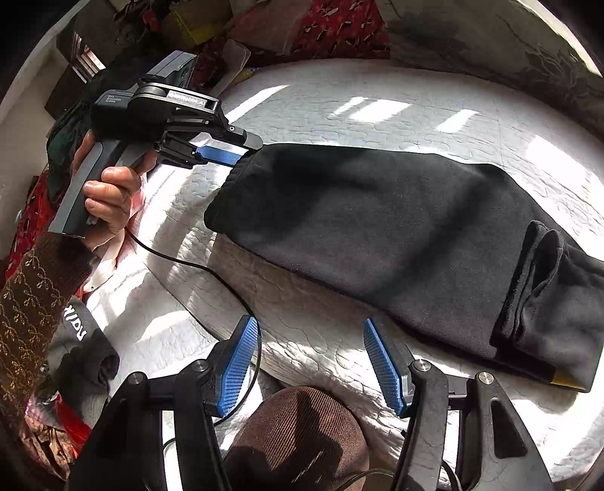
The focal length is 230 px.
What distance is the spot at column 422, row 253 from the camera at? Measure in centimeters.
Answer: 14.7 cm
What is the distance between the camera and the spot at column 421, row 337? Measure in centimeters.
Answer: 13.9 cm
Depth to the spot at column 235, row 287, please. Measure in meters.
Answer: 0.225 m
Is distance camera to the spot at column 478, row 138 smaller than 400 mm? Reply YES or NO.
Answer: YES
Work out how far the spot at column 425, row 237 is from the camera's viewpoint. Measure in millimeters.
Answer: 147 mm
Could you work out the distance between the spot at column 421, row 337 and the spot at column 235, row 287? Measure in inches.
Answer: 6.9 in
